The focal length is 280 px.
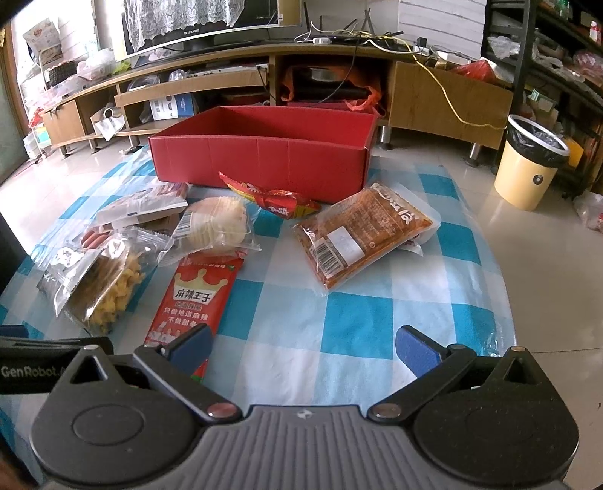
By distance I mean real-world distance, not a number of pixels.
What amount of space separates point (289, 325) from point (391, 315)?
0.083 m

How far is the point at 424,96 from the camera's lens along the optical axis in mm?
726

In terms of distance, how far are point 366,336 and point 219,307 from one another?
0.382 ft

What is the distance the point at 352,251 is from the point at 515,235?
74.6cm

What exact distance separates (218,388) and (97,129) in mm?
1447

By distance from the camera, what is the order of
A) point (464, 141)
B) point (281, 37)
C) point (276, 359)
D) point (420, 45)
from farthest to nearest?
point (464, 141), point (281, 37), point (420, 45), point (276, 359)

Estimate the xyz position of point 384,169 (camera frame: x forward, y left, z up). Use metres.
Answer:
(0.377, -0.115, 0.134)

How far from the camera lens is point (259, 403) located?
0.174 m

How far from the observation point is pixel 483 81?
62.6cm

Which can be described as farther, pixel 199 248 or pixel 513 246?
pixel 513 246

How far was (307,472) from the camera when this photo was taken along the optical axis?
3.9cm

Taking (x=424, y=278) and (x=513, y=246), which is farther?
(x=513, y=246)

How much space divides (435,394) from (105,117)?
1551 millimetres

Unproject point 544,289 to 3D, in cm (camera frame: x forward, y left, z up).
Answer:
(54.2, -64.1, -7.1)

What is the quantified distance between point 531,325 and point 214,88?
1.165 meters

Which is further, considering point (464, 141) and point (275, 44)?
point (464, 141)

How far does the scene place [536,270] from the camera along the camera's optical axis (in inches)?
22.98

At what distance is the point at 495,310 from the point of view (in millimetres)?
225

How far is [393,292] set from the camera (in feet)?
0.764

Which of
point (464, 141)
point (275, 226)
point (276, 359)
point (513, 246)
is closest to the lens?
point (276, 359)

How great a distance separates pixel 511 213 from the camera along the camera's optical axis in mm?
748

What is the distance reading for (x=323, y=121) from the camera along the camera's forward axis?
1.335 ft

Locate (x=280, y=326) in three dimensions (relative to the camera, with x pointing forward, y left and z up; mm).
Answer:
(213, 18, -49)
